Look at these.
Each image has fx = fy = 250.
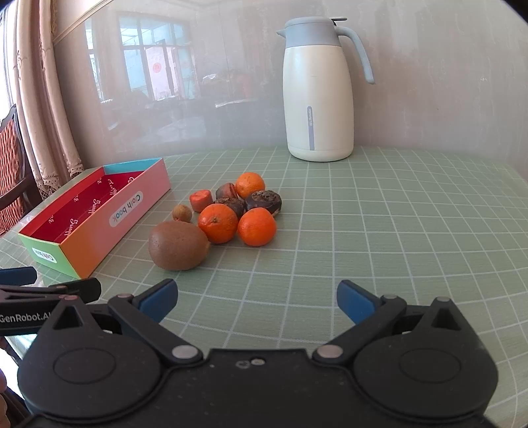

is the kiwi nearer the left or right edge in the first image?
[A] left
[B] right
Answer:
A
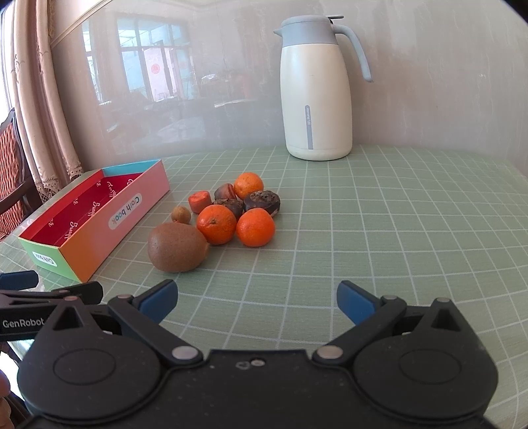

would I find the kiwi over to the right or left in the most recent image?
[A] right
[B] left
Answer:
B
